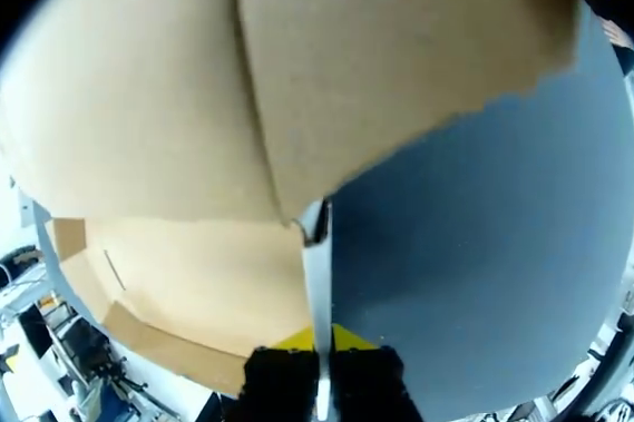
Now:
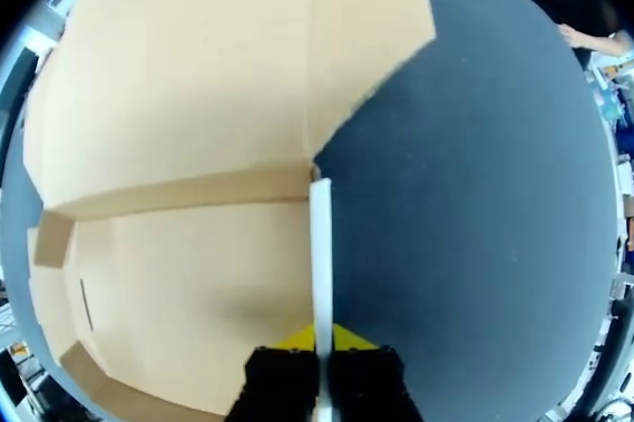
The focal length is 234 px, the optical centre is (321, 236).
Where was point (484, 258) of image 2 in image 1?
[473, 231]
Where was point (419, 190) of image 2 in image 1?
[417, 164]
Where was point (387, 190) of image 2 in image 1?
[388, 162]
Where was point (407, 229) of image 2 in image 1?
[403, 196]
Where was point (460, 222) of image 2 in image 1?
[453, 195]
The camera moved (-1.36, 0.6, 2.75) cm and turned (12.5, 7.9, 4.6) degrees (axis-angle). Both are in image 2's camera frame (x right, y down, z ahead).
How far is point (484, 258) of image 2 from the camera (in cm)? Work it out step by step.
Same point in image 1: (473, 231)
Lens distortion: too large to triangulate
Depth ≈ 11.1 cm
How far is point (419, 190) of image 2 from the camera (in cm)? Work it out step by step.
Same point in image 1: (417, 164)
Lens distortion: too large to triangulate
Depth ≈ 10.8 cm
